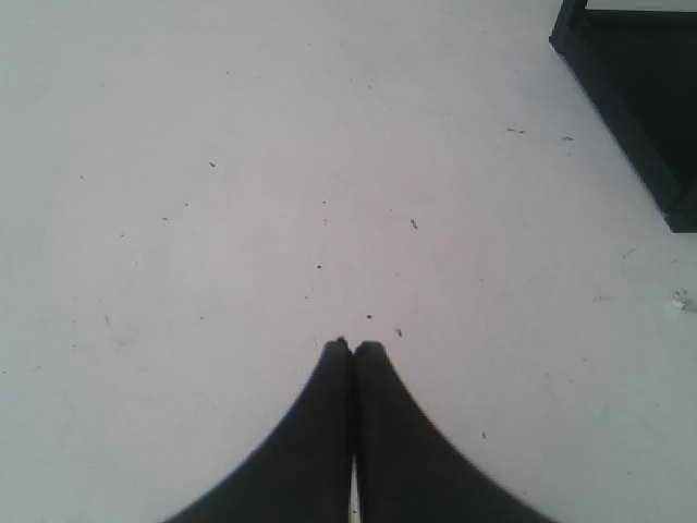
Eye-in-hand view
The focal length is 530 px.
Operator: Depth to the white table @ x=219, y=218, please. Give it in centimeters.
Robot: 30.3 cm.
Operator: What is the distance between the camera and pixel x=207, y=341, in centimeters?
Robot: 24.7 cm.
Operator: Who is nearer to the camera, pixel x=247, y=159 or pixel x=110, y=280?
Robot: Pixel x=110, y=280.
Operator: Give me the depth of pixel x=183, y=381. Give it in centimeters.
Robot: 23.3 cm.
